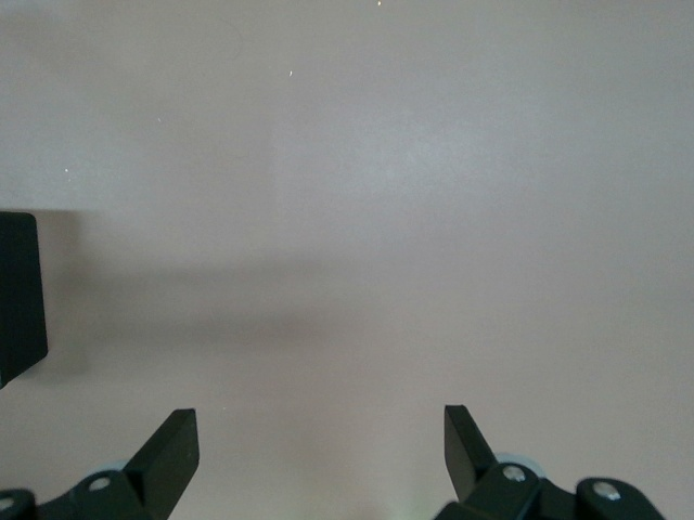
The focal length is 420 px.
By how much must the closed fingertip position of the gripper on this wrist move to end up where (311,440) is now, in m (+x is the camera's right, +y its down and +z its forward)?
(-0.050, 0.228, 0.508)

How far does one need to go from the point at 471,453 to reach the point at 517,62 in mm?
608

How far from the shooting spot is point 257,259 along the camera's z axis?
62.6cm

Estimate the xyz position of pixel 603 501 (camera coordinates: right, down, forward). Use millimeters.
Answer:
(56, 53, 92)

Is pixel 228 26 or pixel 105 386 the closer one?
pixel 228 26

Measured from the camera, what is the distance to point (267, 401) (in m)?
0.661

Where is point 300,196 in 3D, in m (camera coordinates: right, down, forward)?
(-0.071, -0.095, 0.612)

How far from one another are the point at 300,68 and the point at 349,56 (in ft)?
0.230

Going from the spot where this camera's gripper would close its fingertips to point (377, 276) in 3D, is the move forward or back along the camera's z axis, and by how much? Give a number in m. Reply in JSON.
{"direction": "forward", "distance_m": 0.467}

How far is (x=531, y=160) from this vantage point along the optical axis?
1.986ft

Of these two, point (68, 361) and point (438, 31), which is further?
point (68, 361)

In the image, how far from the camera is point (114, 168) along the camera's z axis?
0.604 m

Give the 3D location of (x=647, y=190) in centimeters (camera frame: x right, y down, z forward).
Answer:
(43.9, -10.5, 61.2)

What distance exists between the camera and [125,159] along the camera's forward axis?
0.602 metres

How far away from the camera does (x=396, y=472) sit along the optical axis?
0.681 metres

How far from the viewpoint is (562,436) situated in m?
0.671

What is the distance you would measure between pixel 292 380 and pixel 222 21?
1.747ft

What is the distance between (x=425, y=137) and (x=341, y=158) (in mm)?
125

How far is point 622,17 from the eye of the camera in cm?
57.5

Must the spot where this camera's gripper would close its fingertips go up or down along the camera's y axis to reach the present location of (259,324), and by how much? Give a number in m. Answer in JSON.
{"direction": "down", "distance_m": 0.036}

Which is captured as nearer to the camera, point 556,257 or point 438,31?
point 438,31

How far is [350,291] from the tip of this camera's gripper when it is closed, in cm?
47.1

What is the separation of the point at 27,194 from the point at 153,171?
190 mm

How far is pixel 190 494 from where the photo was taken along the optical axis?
2.248 ft

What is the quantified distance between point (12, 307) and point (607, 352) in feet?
2.818
